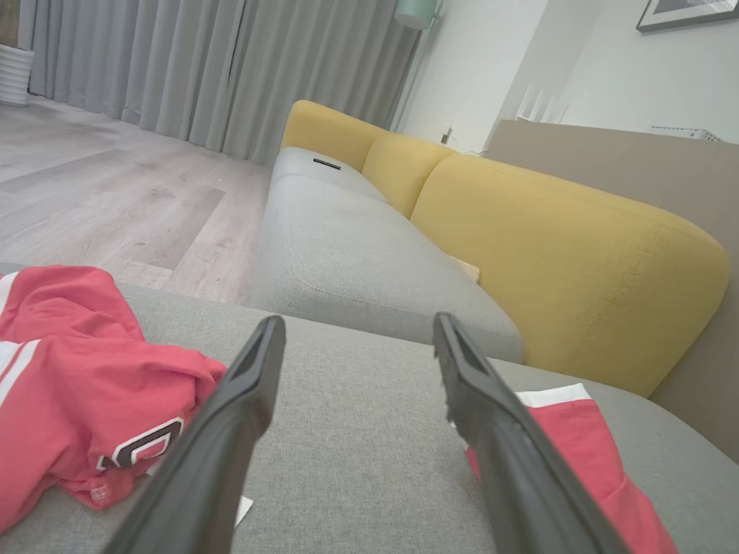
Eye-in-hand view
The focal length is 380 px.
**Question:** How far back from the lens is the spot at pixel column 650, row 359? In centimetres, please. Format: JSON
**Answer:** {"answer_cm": 80.6}

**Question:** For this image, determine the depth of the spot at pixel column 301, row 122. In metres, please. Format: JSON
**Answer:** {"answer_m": 2.738}

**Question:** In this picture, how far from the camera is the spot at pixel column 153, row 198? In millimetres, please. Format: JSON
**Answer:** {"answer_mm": 1745}

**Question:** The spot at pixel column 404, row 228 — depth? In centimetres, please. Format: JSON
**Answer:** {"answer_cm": 126.8}

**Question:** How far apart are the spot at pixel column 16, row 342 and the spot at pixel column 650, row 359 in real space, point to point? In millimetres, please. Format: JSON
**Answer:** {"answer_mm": 1022}

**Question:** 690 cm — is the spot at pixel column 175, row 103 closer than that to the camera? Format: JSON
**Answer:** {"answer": true}

